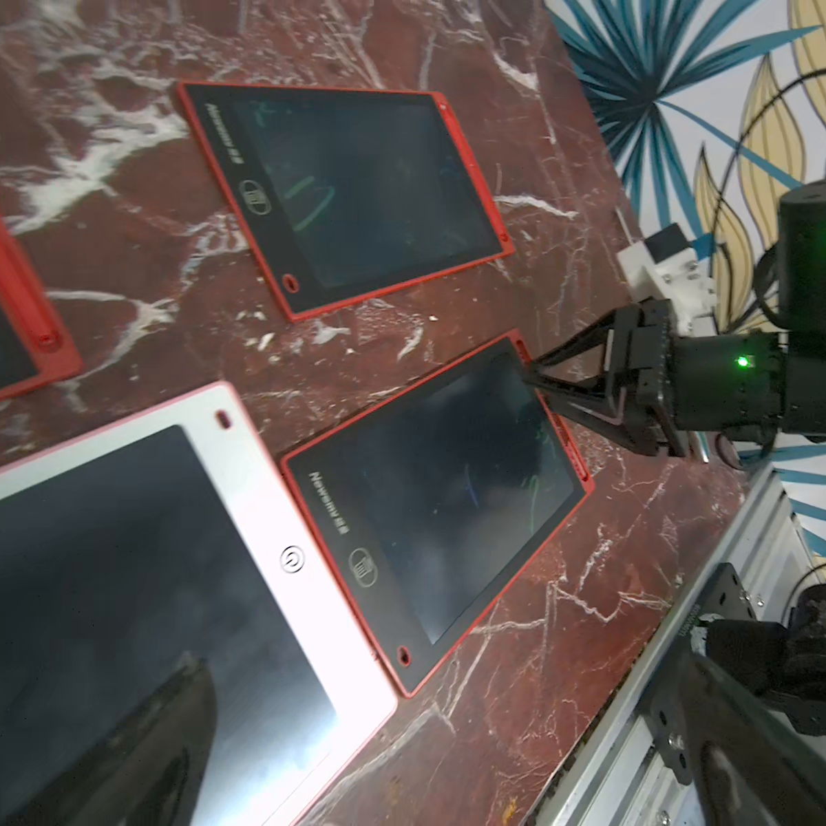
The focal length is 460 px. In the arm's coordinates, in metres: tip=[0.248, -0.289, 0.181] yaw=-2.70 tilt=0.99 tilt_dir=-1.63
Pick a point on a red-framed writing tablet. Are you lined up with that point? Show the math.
Red-framed writing tablet: at (449, 494)
Going straight down, the gripper lands at: (242, 628)
Gap right in the picture ≈ 0.120 m
Gap up in the picture ≈ 0.072 m
Picture right, in the arm's axes = (cos(yaw), sin(yaw)) = (cos(-2.70), sin(-2.70)) = (-0.904, -0.427)
Picture up, in the arm's axes = (-sin(yaw), cos(yaw)) = (0.427, -0.904)
Move = gap right · picture right + gap up · picture up = 0.120 · (-0.904, -0.427) + 0.072 · (0.427, -0.904) = (-0.078, -0.116) m
Target = tip + move = (0.248, -0.289) + (-0.078, -0.116) = (0.170, -0.405) m
Length of the move = √((-0.078)² + (-0.116)²) = 0.140 m
Lined up (within 0.02 m)? 0.140 ≥ 0.02, so no
